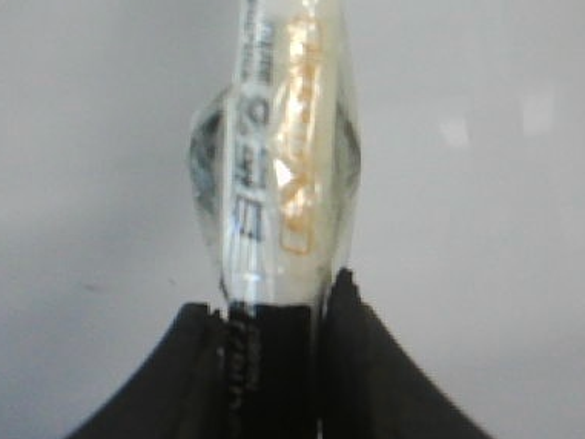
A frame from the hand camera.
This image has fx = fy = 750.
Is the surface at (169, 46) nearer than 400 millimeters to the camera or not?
Yes.
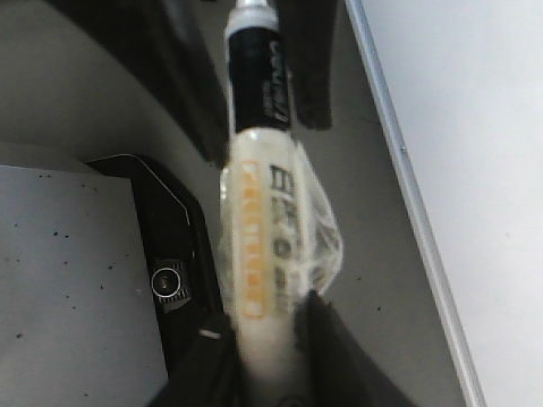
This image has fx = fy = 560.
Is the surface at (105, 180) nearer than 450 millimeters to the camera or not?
No.
